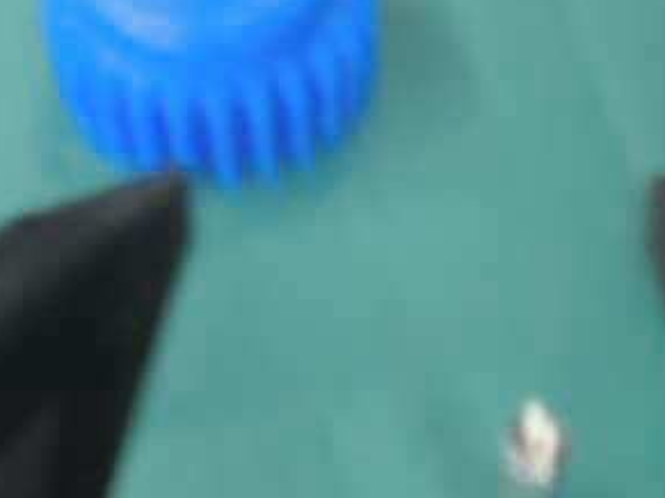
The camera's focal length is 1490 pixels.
- lens-to-pixel [407, 279] distance: 33.7 cm
- pixel [362, 19] z distance from camera: 34.8 cm
- pixel [369, 496] or pixel [279, 145] farther away: pixel [279, 145]
- dist pixel [369, 496] to pixel [279, 145]: 9.1 cm
- pixel [508, 272] range from camera: 33.6 cm
- camera-to-pixel [337, 298] distance: 33.5 cm
